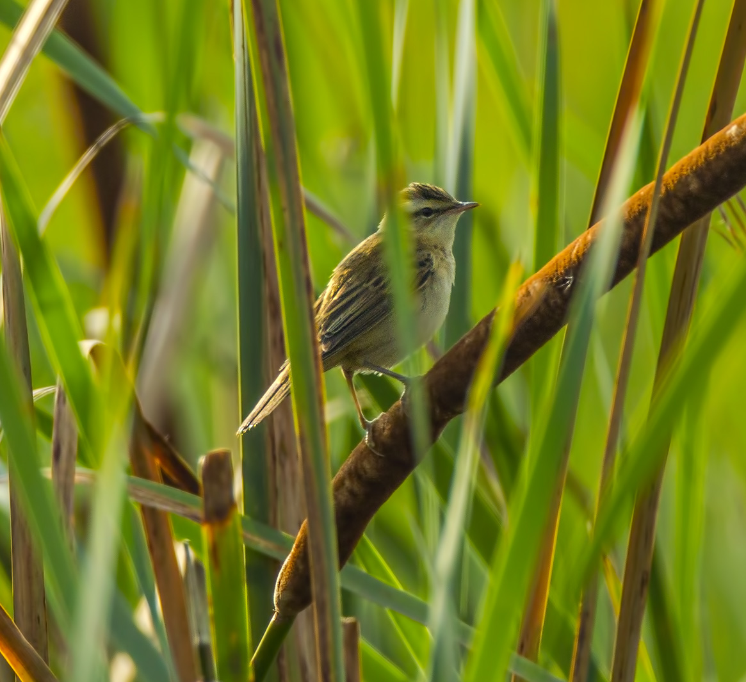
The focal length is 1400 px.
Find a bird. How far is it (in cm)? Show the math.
Location: (371, 298)
Opposite edges: (242, 433), (456, 200)
Apparent size = sqrt((456 - 242)^2 + (433 - 200)^2) = 316 px
Physical size ≈ 12.0 cm
Distance from the camera = focal length * physical size / apparent size = 1400 * 12.0 / 316 = 53.2 cm
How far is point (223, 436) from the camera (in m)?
0.571
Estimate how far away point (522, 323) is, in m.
0.326
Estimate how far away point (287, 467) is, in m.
0.396
